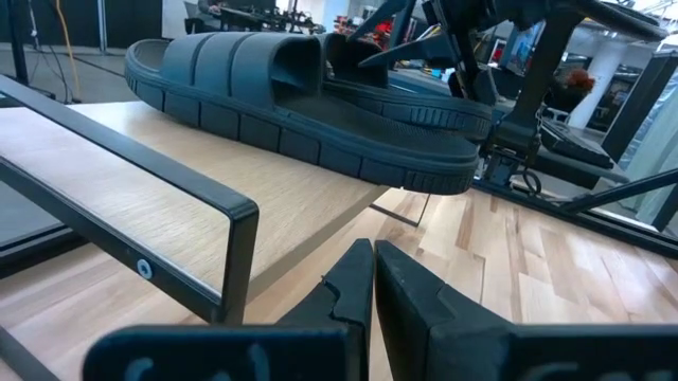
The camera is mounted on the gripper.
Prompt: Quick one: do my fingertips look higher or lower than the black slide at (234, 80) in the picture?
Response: In the picture, the fingertips appear lower than the black slide at (234, 80).

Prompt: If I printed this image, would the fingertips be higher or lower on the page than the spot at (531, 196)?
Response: In the image, the fingertips appear lower than the spot at (531, 196).

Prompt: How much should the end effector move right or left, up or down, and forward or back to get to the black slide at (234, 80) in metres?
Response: You'd move 0.080m left, 0.049m up and 0.135m forward.

